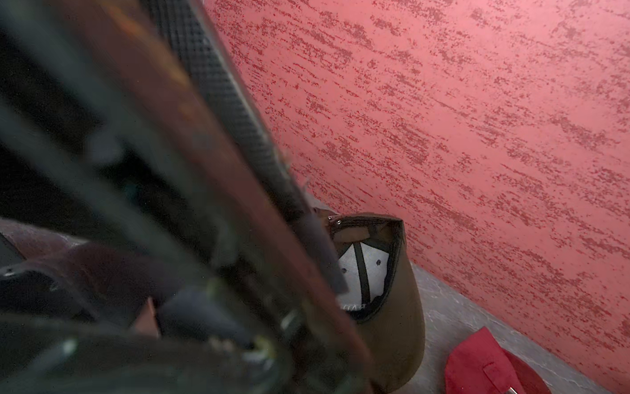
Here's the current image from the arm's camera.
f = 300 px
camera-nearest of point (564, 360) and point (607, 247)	point (607, 247)
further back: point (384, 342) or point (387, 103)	point (387, 103)
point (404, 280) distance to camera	38 centimetres
